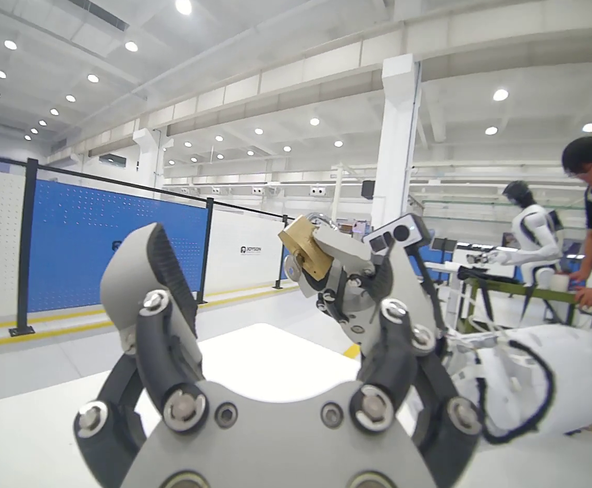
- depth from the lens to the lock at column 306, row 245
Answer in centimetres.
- Depth: 18.2 cm.
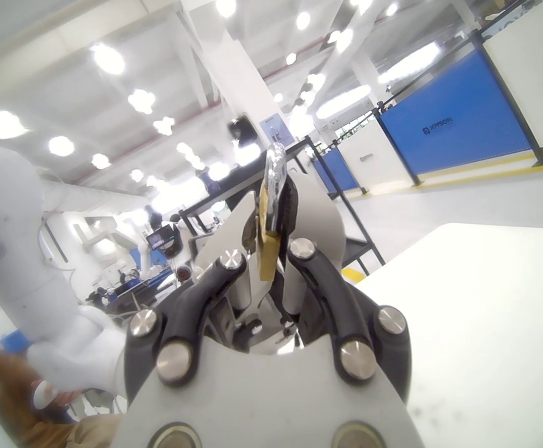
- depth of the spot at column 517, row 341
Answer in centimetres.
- Depth: 29.5 cm.
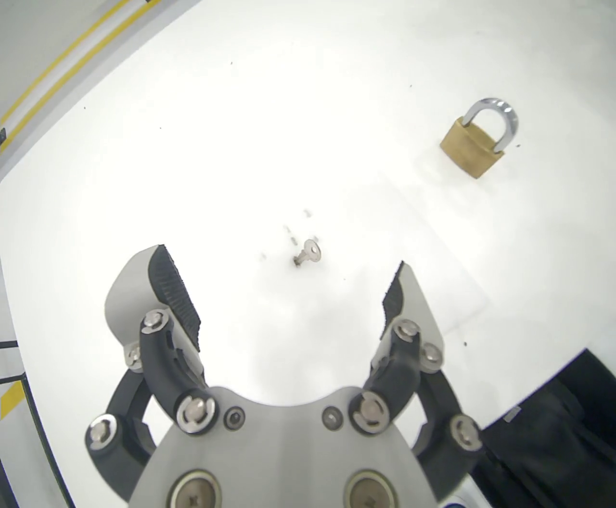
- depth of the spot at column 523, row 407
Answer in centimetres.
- Depth: 15.6 cm.
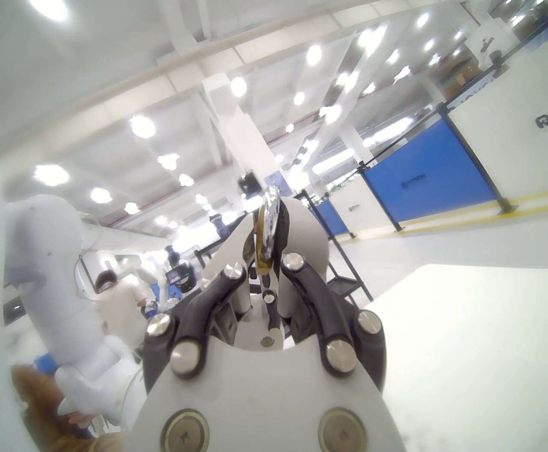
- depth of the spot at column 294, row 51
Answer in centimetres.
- Depth: 324.8 cm.
